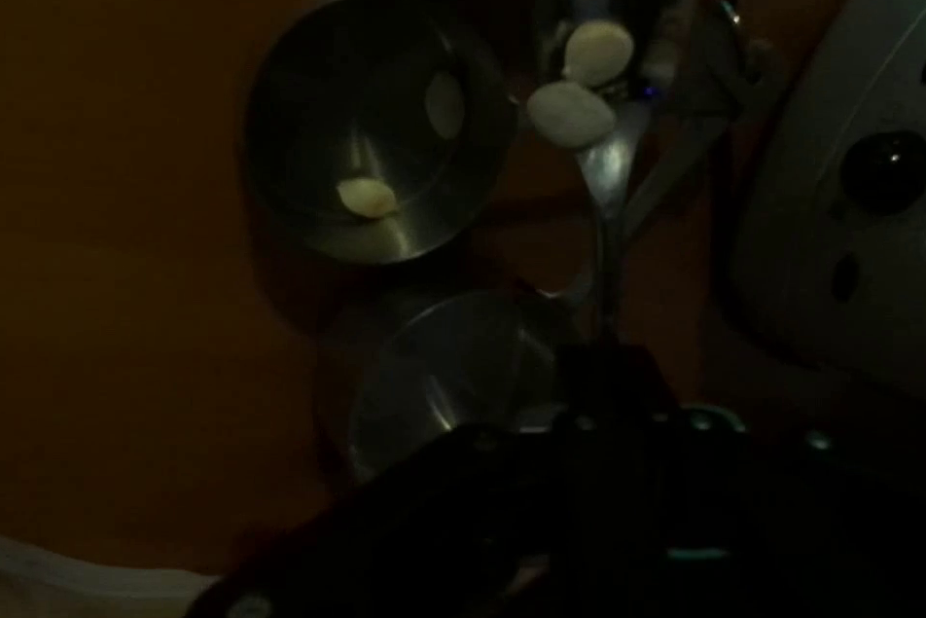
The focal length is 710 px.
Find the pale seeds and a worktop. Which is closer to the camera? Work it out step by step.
Pale seeds: at (572, 115), depth ≈ 13.8 cm
Worktop: at (93, 237), depth ≈ 20.5 cm
Depths: 13.8 < 20.5
Answer: pale seeds
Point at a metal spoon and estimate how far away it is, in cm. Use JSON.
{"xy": [609, 168], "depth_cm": 14.4}
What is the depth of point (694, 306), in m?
0.30
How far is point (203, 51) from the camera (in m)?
0.19
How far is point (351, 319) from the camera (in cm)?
22.4
